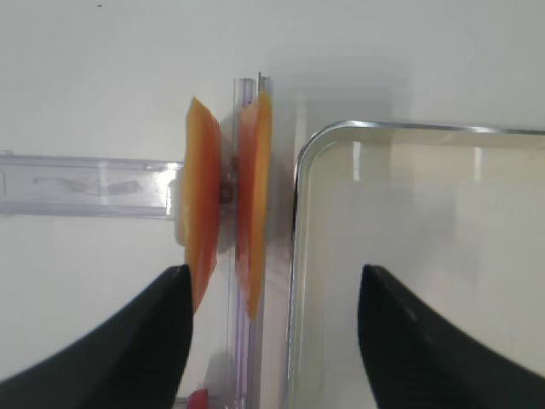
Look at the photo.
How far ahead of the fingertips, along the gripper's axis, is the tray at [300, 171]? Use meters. 0.128 meters.
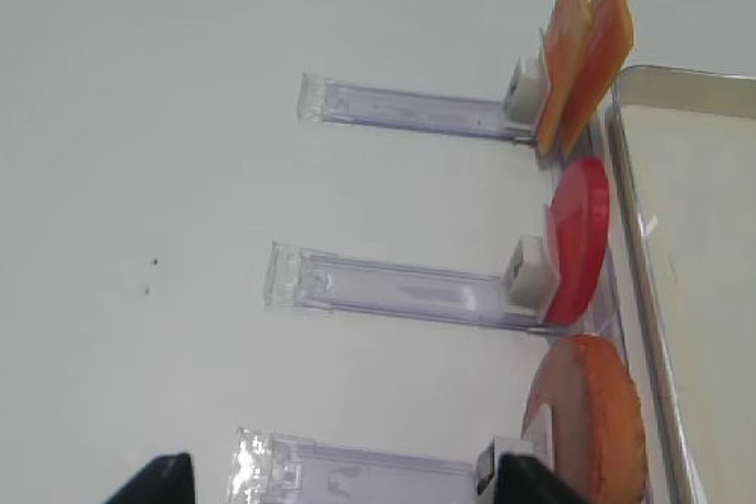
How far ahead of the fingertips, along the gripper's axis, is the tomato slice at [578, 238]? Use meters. 0.228 meters.
